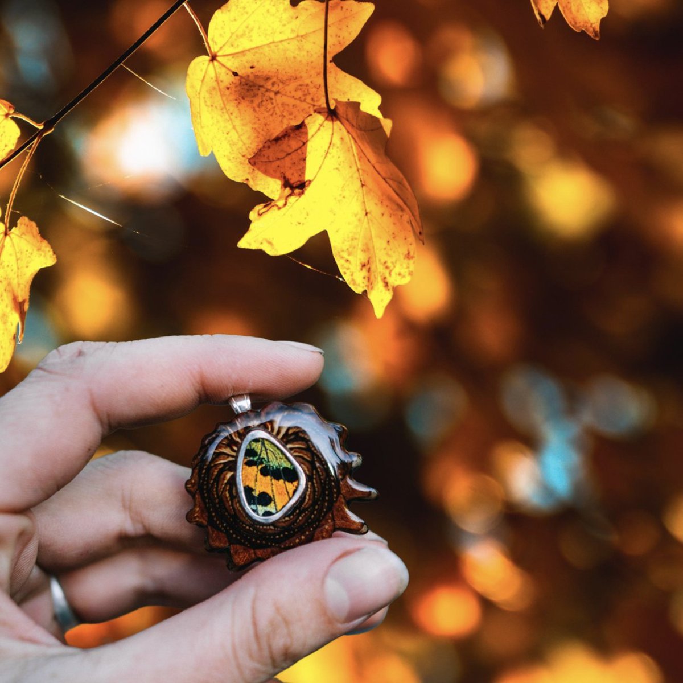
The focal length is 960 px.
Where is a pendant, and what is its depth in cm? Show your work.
Pixel: (274, 482)
Opposite edges: (188, 512), (358, 455)
Span in the image = √((358 − 188)² + (512 − 455)²) = 179 px
Real span ≈ 3.6 cm
Distance from the camera = focal length × real span ÷ span in the image = 960 × 3.6 ÷ 179 = 19.3 cm
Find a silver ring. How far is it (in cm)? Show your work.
Pixel: (61, 607)
Opposite edges: (51, 576), (69, 629)
Span in the image = √((69 − 51)² + (629 − 576)²) = 56 px
Real span ≈ 1.4 cm
Distance from the camera = focal length × real span ÷ span in the image = 960 × 1.4 ÷ 56 = 24.0 cm
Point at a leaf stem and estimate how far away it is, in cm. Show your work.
Pixel: (20, 180)
Opposite edges: (4, 233), (38, 130)
Span in the image = √((38 − 4)² + (233 − 130)²) = 108 px
Real span ≈ 2.3 cm
Distance from the camera = focal length × real span ÷ span in the image = 960 × 2.3 ÷ 108 = 20.4 cm
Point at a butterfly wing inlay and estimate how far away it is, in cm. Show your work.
Pixel: (267, 477)
Opposite edges: (260, 436), (274, 515)
Span in the image = √((274 − 260)² + (515 − 436)²) = 80 px
Real span ≈ 1.6 cm
Distance from the camera = focal length × real span ÷ span in the image = 960 × 1.6 ÷ 80 = 19.2 cm
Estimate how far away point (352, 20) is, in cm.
18.2
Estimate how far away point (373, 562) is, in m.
0.180
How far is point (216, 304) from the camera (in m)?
0.281
